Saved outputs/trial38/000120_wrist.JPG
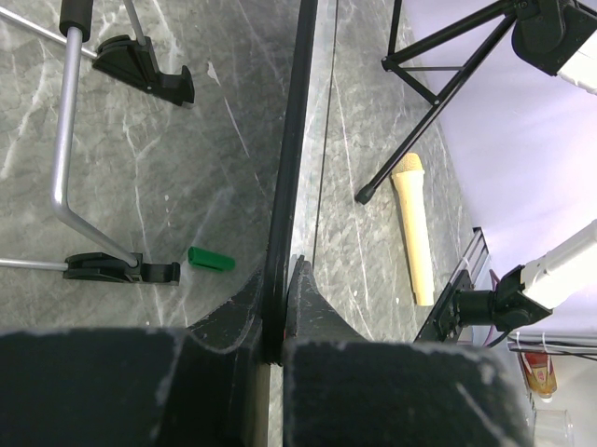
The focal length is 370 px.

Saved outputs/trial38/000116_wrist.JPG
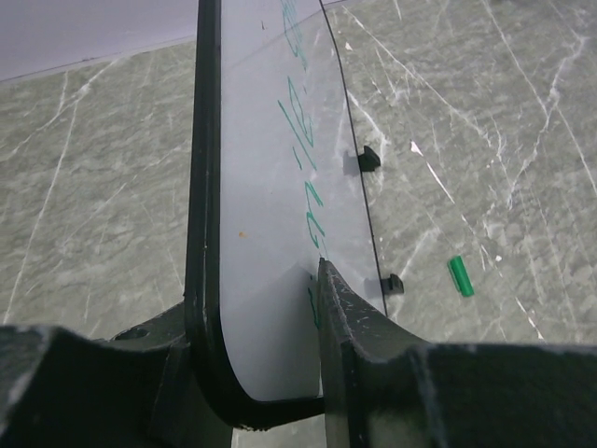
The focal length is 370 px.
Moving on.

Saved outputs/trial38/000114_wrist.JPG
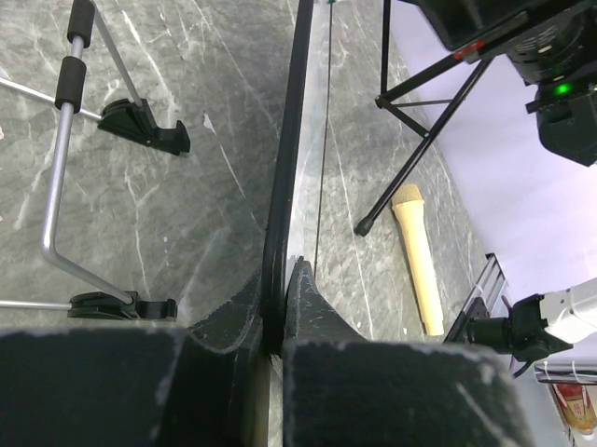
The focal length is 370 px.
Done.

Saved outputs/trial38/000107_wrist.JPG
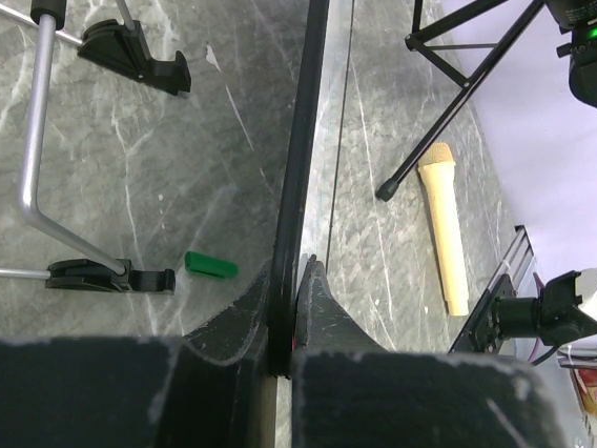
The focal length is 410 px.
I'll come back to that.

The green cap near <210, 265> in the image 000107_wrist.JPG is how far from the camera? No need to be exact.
The camera's distance to the green cap near <210, 265> in the image 000107_wrist.JPG comes out to 12 inches.
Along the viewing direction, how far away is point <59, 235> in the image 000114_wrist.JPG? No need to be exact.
The distance from the camera to point <59, 235> in the image 000114_wrist.JPG is 10 inches.
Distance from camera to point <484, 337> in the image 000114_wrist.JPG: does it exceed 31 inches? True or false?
False.
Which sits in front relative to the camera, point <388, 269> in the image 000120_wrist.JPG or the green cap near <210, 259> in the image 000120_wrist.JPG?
Comparing point <388, 269> in the image 000120_wrist.JPG with the green cap near <210, 259> in the image 000120_wrist.JPG, the nearer to the camera is the green cap near <210, 259> in the image 000120_wrist.JPG.
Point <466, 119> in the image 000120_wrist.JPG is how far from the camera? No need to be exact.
The distance between the lens and point <466, 119> in the image 000120_wrist.JPG is 32 inches.
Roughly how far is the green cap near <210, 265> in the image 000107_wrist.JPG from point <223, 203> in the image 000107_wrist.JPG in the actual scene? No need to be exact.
The distance separating the green cap near <210, 265> in the image 000107_wrist.JPG and point <223, 203> in the image 000107_wrist.JPG is roughly 2 inches.
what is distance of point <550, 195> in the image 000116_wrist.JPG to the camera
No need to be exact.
The depth of point <550, 195> in the image 000116_wrist.JPG is 17 inches.
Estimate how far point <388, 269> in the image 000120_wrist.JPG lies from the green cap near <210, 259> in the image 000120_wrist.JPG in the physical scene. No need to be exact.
The distance separating the green cap near <210, 259> in the image 000120_wrist.JPG and point <388, 269> in the image 000120_wrist.JPG is roughly 12 inches.
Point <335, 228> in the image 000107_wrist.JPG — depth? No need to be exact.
The range from the camera to point <335, 228> in the image 000107_wrist.JPG is 17 inches.
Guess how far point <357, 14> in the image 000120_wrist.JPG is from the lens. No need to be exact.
Point <357, 14> in the image 000120_wrist.JPG sits 23 inches from the camera.
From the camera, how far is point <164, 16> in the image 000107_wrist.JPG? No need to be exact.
From where the picture was taken, point <164, 16> in the image 000107_wrist.JPG is about 13 inches away.
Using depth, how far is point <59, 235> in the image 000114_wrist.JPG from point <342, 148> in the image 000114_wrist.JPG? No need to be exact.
The distance from point <59, 235> in the image 000114_wrist.JPG to point <342, 148> in the image 000114_wrist.JPG is 15 inches.
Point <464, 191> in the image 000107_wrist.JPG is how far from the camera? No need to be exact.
The camera is separated from point <464, 191> in the image 000107_wrist.JPG by 27 inches.
